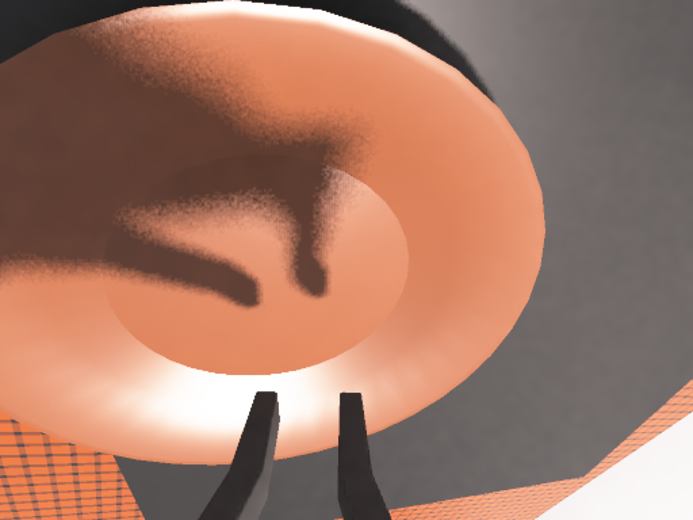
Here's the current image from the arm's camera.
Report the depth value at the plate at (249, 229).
13.3 cm.
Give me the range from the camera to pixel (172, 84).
9.0 cm.
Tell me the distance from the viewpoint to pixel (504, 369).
22.9 cm.
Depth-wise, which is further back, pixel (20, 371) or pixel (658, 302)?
Pixel (658, 302).
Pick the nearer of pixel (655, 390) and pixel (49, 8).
Pixel (49, 8).
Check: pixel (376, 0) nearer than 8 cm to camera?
Nope.
